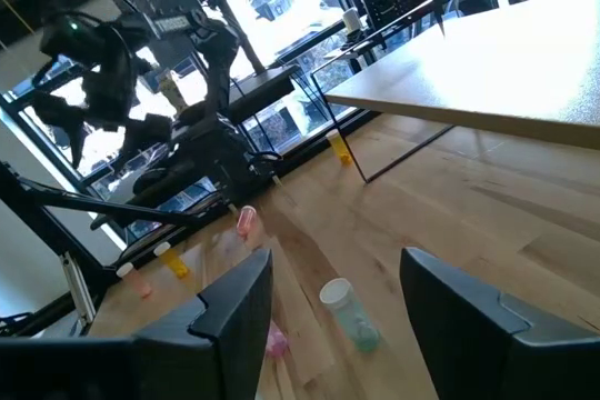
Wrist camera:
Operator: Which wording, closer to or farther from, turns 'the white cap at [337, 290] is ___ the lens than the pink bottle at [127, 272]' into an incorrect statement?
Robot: farther from
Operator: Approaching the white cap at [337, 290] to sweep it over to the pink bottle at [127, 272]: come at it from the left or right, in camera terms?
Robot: right
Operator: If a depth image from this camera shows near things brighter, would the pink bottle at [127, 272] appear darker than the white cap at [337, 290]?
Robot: yes
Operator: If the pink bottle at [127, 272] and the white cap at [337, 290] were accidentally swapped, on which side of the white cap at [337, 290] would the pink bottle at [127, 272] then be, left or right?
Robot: right
